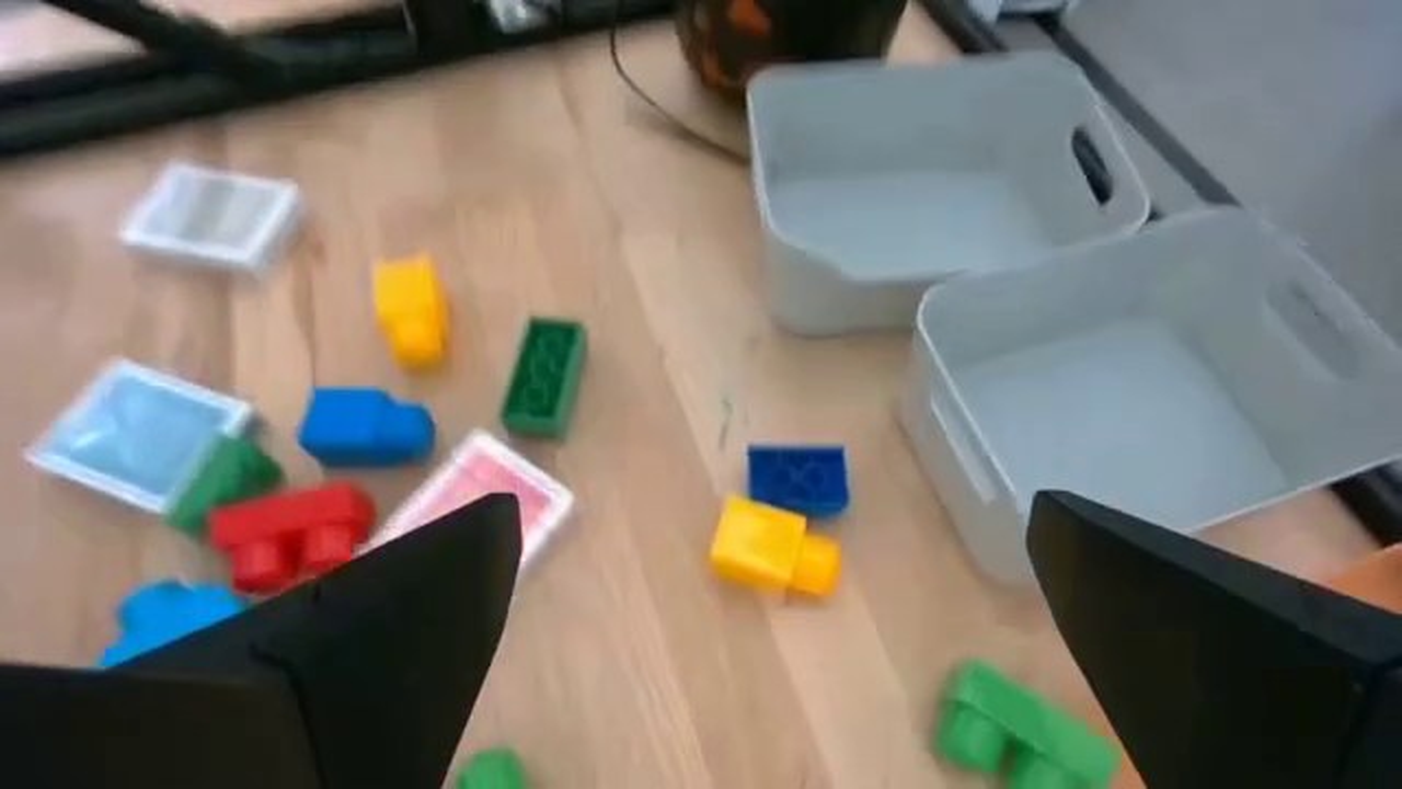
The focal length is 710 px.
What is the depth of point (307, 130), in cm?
50.1
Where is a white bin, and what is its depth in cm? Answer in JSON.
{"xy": [923, 185], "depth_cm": 46.9}
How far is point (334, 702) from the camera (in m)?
0.06
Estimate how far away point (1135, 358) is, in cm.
39.9
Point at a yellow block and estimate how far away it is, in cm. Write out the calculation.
Pixel: (410, 299)
Opposite edges: (402, 260), (422, 368)
Apparent span = sqrt((422 - 402)**2 + (368 - 260)**2) = 110 px
Actual span ~ 6.4 cm
Distance = focal length * actual span / apparent span = 710 * 6.4 / 110 = 41.3 cm
